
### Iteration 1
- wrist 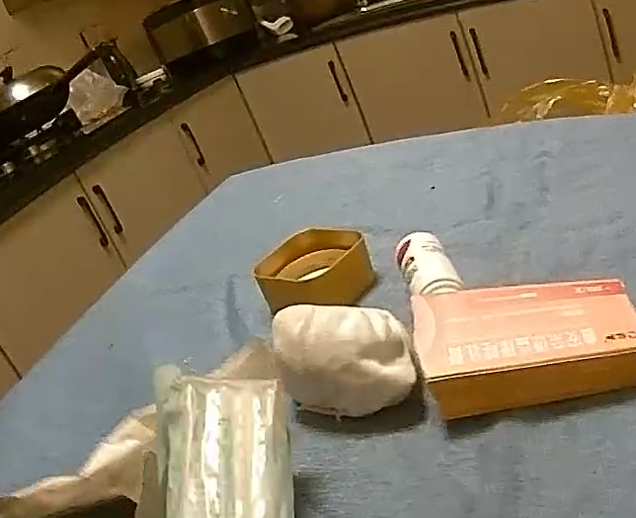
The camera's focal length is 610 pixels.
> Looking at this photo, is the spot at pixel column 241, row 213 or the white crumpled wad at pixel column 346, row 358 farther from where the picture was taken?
spot at pixel column 241, row 213
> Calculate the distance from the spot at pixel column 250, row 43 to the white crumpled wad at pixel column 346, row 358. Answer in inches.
72.4
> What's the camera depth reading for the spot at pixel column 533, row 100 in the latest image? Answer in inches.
40.6
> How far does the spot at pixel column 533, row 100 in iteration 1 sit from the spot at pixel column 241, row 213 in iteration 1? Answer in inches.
26.9

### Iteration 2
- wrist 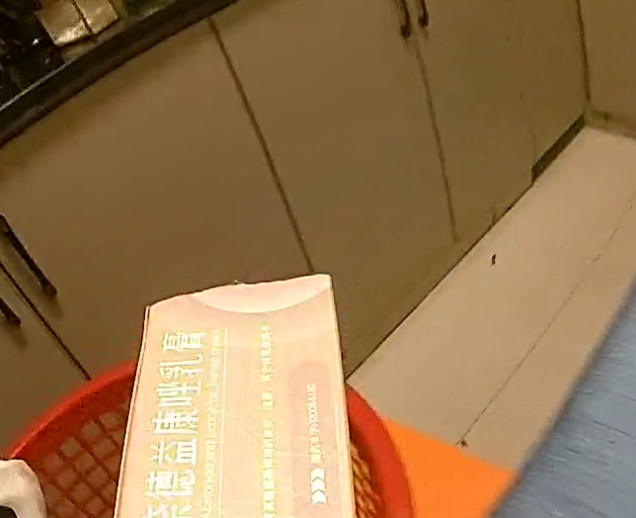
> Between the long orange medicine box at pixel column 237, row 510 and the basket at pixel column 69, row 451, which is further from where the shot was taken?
basket
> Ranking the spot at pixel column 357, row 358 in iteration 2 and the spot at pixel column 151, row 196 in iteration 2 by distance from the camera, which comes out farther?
spot at pixel column 357, row 358 in iteration 2
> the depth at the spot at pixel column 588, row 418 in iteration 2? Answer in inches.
7.8
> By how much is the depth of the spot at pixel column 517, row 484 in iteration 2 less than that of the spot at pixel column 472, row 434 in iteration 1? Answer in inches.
2.4
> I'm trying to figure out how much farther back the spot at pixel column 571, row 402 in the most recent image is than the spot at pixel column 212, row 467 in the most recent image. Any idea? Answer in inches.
3.7
